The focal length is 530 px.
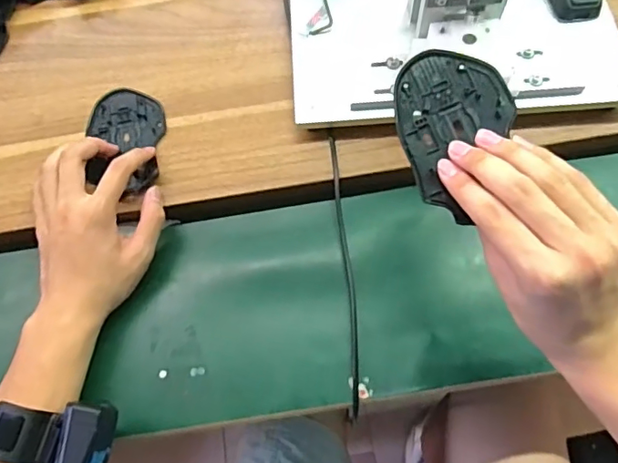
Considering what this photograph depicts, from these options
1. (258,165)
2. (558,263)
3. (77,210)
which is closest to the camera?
(558,263)

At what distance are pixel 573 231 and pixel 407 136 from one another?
0.373 feet

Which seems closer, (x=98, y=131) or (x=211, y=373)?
(x=211, y=373)

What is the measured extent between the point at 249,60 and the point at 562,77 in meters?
0.293

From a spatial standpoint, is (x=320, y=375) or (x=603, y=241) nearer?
(x=603, y=241)

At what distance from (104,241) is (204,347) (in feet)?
0.393

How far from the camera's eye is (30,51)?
54.1 centimetres

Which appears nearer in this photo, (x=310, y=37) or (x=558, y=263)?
(x=558, y=263)

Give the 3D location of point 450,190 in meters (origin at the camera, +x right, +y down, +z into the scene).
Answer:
(0.087, -0.027, 0.326)

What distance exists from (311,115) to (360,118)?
0.143 ft

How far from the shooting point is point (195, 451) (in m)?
1.117

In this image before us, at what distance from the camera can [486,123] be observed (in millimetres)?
337

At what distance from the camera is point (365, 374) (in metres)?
0.434

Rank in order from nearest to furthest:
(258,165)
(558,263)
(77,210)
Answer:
1. (558,263)
2. (77,210)
3. (258,165)

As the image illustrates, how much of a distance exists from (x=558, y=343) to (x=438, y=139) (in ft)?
0.471

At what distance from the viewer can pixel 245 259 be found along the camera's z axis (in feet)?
1.551

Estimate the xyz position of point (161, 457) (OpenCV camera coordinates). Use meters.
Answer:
(-0.295, 0.445, 1.091)

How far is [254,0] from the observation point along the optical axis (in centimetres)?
55.7

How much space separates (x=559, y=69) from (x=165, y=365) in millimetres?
422

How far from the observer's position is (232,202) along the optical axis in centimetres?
47.8

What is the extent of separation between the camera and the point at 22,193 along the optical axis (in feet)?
1.577

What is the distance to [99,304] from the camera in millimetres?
426

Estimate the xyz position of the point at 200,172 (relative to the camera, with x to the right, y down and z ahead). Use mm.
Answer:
(-98, -55, 475)
